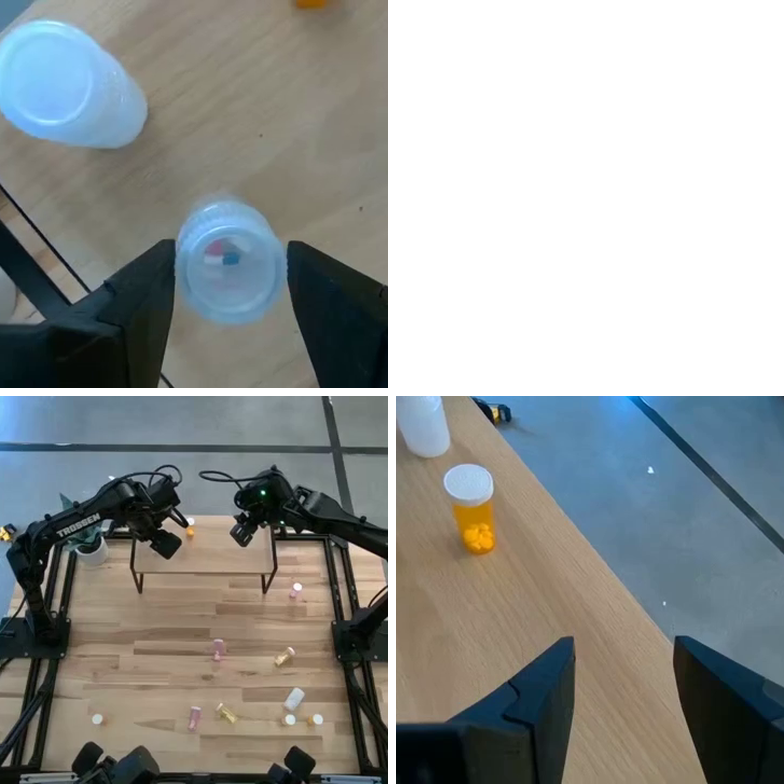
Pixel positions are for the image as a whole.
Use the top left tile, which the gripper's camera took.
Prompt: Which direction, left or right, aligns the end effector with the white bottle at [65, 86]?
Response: Left

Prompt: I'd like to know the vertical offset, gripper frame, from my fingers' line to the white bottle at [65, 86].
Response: 0.051 metres up

